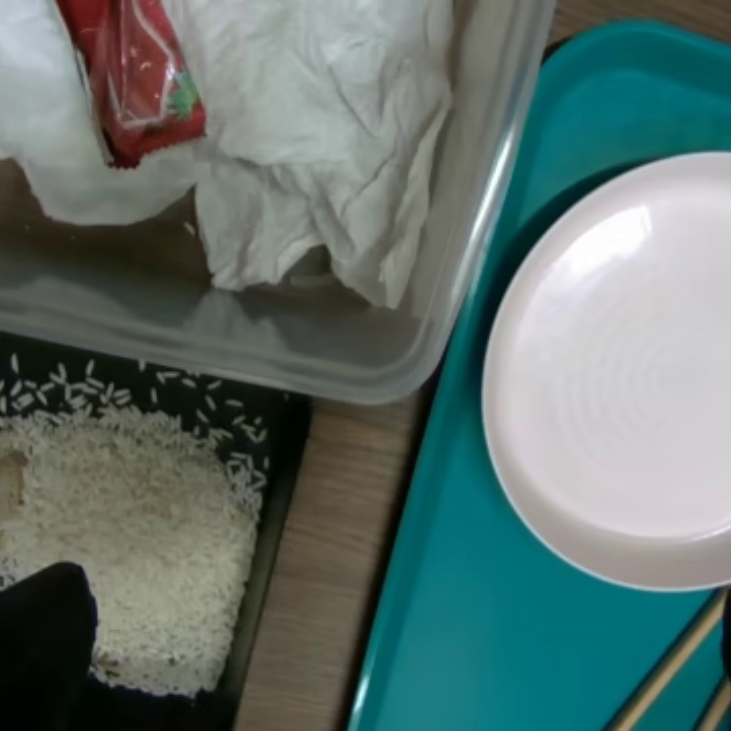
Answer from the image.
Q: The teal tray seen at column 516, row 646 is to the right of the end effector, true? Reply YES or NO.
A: YES
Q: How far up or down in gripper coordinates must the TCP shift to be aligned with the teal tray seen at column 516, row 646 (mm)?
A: down: 185
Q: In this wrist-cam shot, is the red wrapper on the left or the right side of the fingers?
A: left
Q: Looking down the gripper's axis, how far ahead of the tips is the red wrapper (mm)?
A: 163
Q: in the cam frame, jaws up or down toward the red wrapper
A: up
